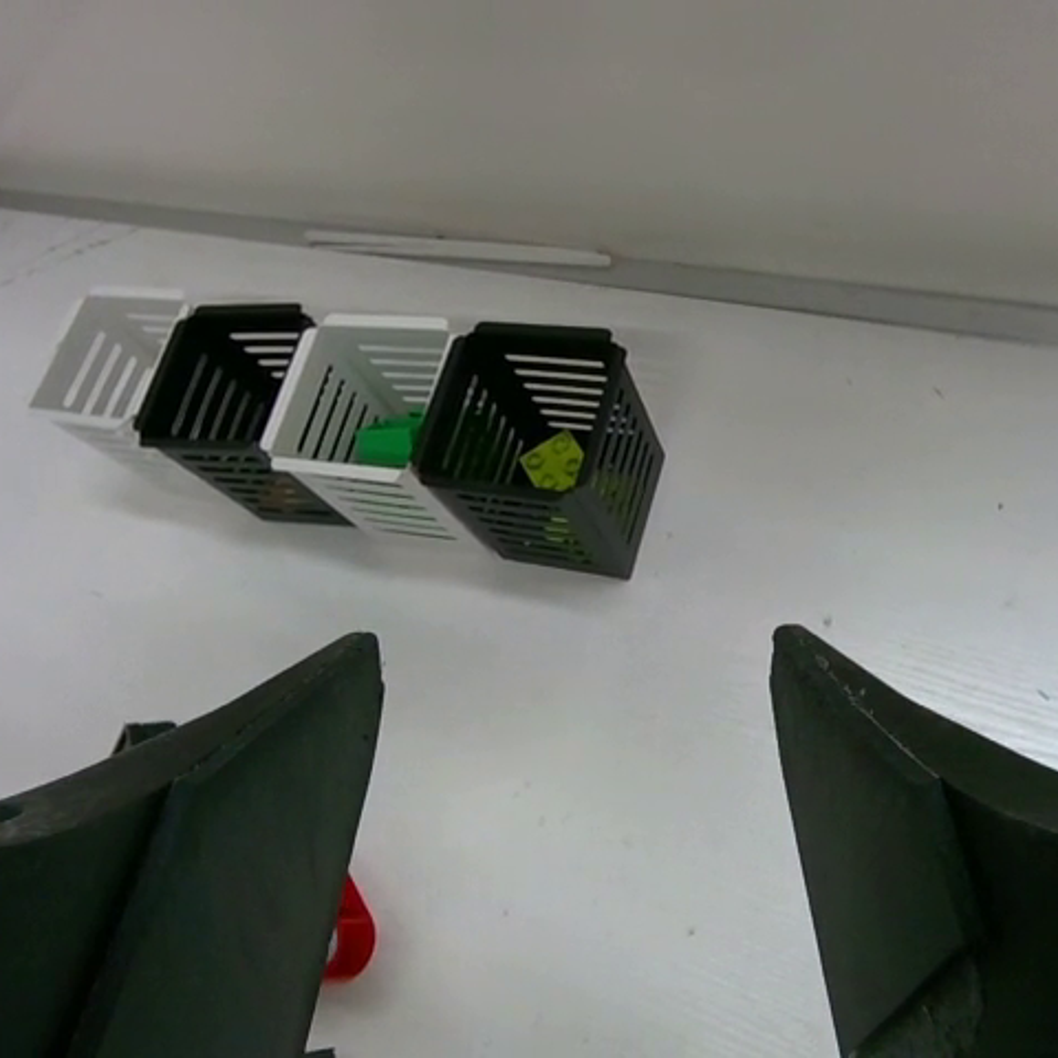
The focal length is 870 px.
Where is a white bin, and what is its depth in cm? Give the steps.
Position in the image: (95, 384)
Edge pixels: (107, 454), (109, 289)
Span in the image = √((109 - 107)² + (454 - 289)²) = 165 px
True span ≈ 9.4 cm
Distance from the camera = focal length · true span / span in the image = 870 · 9.4 / 165 = 49.6 cm
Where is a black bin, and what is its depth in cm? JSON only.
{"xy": [521, 384], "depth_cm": 43.9}
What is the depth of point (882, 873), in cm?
9.1
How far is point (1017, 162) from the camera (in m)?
0.395
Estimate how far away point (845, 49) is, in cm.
37.2
